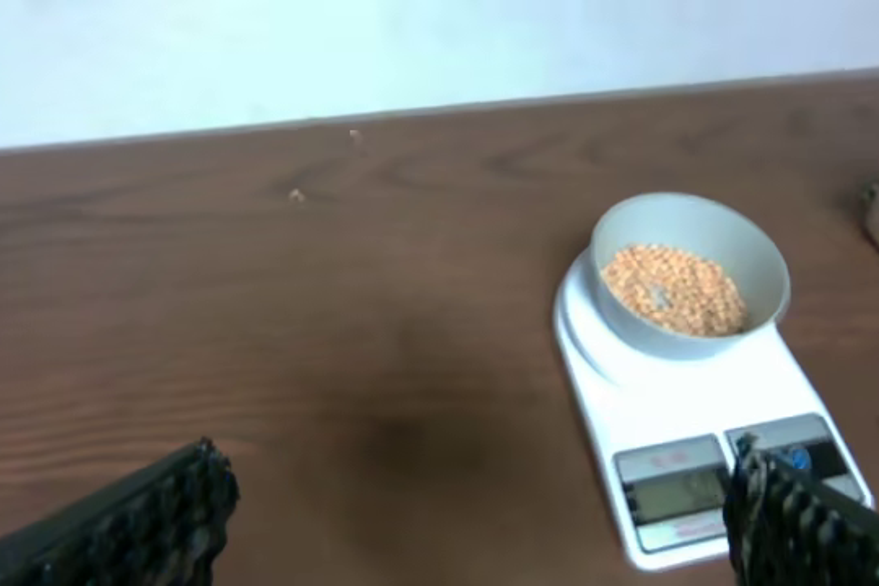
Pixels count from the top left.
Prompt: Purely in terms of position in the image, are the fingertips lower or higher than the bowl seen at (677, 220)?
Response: Lower

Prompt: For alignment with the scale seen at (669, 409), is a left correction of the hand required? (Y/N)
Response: N

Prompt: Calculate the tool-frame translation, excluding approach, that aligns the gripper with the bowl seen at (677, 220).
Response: 13.3 centimeters right and 4.3 centimeters down

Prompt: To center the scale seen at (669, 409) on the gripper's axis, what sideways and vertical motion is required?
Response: 11.4 centimeters right and 13.6 centimeters down

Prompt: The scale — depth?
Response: Roughly 32.6 centimeters

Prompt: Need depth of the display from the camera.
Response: Roughly 30.0 centimeters

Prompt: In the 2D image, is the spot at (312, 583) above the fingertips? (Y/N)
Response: N

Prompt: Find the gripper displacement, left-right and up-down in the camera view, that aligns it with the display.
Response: 11.4 centimeters right and 16.3 centimeters down

